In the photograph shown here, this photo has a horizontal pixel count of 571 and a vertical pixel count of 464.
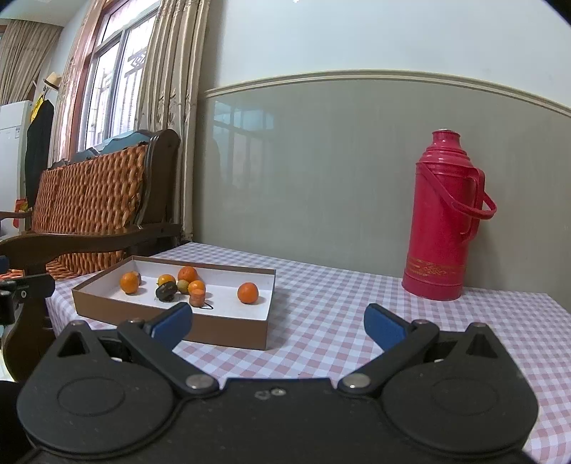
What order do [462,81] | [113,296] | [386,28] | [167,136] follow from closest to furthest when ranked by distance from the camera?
[113,296]
[462,81]
[386,28]
[167,136]

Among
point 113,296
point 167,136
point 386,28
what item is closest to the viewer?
point 113,296

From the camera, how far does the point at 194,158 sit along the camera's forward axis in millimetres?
900

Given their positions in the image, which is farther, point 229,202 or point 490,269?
point 229,202

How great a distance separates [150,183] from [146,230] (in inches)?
6.44

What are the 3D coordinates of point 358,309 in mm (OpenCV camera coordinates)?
(145, 122, 460)

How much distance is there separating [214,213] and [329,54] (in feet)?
2.146

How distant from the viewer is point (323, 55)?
2.168 feet

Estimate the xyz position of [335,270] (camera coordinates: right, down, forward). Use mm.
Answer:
(145, 74, 673)

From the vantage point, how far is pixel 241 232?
2.820ft

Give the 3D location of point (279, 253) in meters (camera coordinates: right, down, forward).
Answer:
(0.003, 0.034, 0.810)

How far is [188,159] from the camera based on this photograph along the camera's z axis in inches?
33.47

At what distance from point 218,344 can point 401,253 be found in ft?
1.726

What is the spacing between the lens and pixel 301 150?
728mm

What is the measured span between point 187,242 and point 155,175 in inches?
10.26

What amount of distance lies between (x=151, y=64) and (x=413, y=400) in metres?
1.215

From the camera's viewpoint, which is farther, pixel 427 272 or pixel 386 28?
pixel 386 28

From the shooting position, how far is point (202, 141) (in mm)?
875

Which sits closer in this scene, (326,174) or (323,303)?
(323,303)

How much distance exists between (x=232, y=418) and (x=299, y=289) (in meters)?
0.506

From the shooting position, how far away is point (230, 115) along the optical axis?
81.0 cm

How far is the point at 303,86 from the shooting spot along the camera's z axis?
2.262 feet

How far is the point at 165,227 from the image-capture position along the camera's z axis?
0.805 metres
